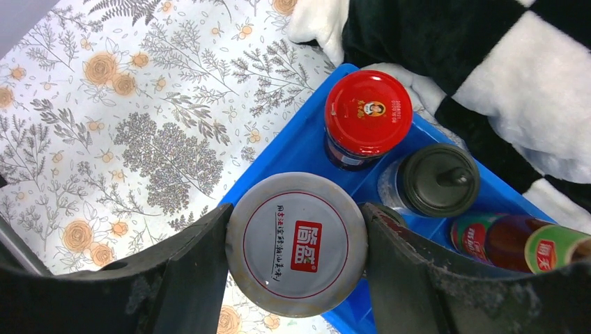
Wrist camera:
(1) Does pixel (x=431, y=21) or pixel (x=505, y=284) sit farther from the camera?
A: pixel (x=431, y=21)
B: pixel (x=505, y=284)
Solution: A
(2) Does pixel (x=446, y=51) or pixel (x=94, y=156) sit farther from the camera?
A: pixel (x=94, y=156)
B: pixel (x=446, y=51)
Solution: A
(3) Does pixel (x=444, y=211) or pixel (x=304, y=107) sit farther from the camera?
A: pixel (x=444, y=211)
B: pixel (x=304, y=107)
Solution: B
(4) At what distance from the camera does pixel (x=250, y=65) appear?
A: 0.39 m
B: 0.19 m
C: 0.27 m
Solution: A
(5) What's the spatial distance between pixel (x=250, y=65) and pixel (x=94, y=156)?
A: 0.23 m
B: 0.15 m
Solution: A
(6) Find the distance between pixel (x=431, y=21) and pixel (x=444, y=211).
A: 0.26 m
B: 0.16 m
Solution: B
